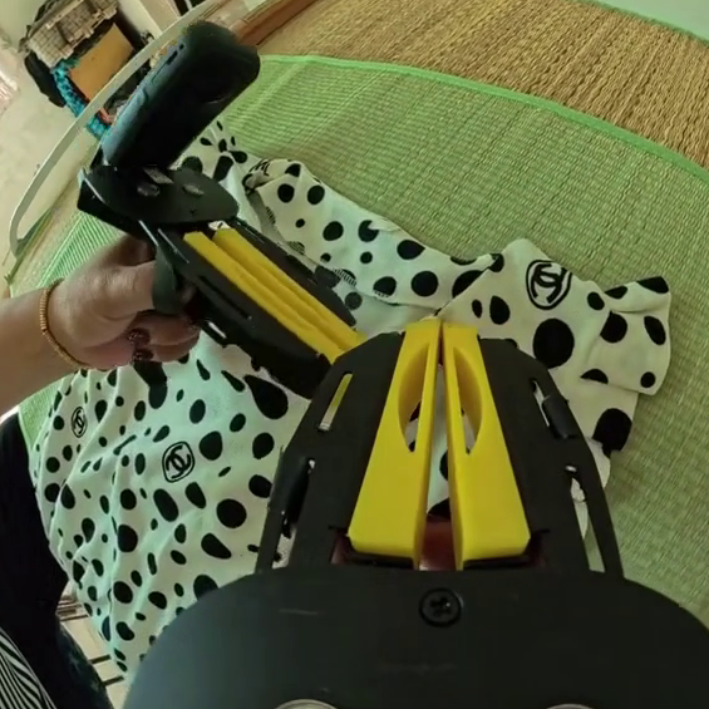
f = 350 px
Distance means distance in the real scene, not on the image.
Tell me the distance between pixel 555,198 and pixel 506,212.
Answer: around 1.7 inches
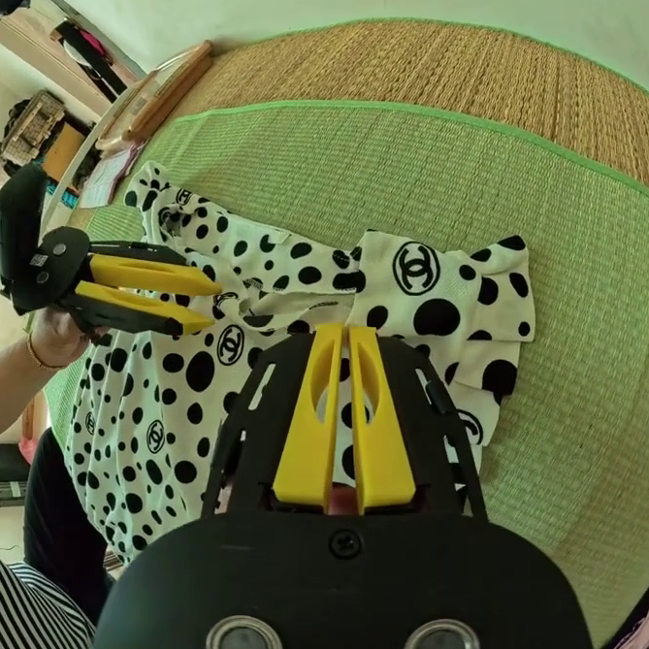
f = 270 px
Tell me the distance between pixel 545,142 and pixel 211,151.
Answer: around 17.7 inches
